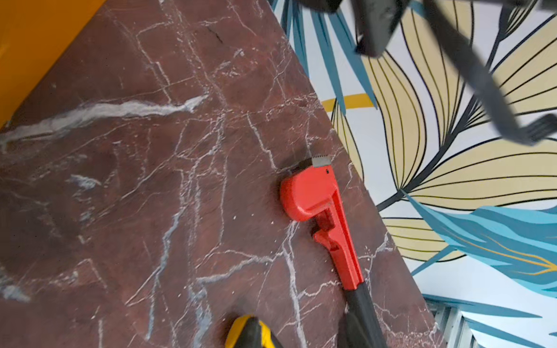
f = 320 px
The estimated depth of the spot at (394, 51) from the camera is 12.1in.
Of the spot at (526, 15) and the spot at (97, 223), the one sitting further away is the spot at (526, 15).
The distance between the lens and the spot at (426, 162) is 13.5in.
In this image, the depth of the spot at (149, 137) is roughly 8.7in.
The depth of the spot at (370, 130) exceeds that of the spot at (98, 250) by 7.0in.
